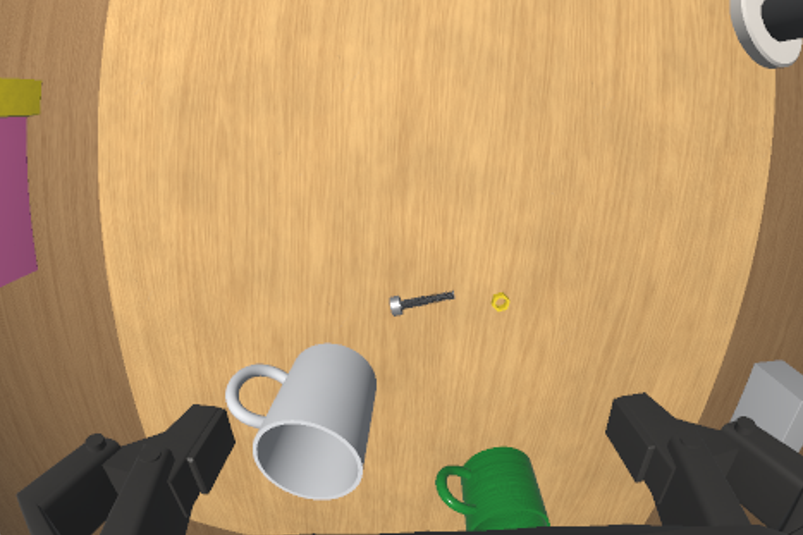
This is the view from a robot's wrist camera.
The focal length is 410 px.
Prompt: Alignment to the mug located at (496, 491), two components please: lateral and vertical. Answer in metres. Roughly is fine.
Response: 0.07 metres to the right and 0.22 metres down.

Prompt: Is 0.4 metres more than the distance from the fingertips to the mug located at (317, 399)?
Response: Yes.

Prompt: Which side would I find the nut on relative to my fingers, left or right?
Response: Right.

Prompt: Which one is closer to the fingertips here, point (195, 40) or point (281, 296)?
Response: Point (281, 296).

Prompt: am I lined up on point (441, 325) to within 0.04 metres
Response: No.

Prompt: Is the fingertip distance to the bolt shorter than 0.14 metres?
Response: No.

